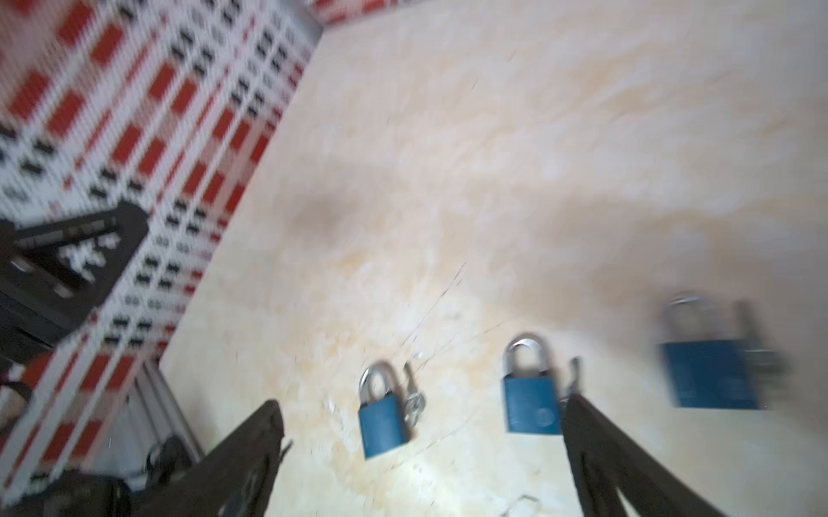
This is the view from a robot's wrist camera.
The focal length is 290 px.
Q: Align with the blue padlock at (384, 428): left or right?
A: Pretty sure it's left.
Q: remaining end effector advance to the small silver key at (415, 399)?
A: About 11.8 centimetres, forward only.
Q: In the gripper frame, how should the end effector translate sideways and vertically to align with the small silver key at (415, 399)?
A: Go 0.1 centimetres to the left and 14.4 centimetres down.
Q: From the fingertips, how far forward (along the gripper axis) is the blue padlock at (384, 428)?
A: Close to 10.0 centimetres.
